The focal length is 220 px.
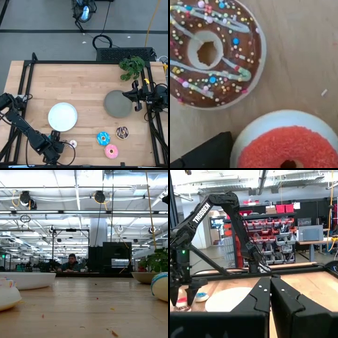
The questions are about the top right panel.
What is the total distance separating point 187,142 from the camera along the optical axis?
109 mm

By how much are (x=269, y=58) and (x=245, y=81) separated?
2.2 centimetres

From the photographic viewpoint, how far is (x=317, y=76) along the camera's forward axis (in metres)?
0.104

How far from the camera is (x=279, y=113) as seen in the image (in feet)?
0.317

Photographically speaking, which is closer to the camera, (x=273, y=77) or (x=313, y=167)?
(x=313, y=167)

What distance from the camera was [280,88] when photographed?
105 millimetres

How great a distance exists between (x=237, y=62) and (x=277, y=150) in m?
0.038

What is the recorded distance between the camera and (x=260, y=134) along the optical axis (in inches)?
3.48

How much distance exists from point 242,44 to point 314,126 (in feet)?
0.145

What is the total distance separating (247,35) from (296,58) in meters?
0.029

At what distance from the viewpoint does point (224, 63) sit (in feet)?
0.293

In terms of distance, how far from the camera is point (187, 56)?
0.094 meters

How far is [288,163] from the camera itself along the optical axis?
92 millimetres

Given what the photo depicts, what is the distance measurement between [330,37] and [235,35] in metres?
0.046

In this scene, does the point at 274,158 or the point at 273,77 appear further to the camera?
the point at 273,77

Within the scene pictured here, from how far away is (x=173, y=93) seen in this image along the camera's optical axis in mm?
92

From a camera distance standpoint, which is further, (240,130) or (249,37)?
(240,130)

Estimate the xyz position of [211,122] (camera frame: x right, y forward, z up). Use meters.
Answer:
(-0.021, 0.108, -0.019)

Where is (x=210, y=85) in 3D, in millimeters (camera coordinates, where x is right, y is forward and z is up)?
(-17, 89, -1)

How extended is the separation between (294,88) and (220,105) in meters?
0.036

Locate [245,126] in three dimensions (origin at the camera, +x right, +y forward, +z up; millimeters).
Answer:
(-4, 107, -21)
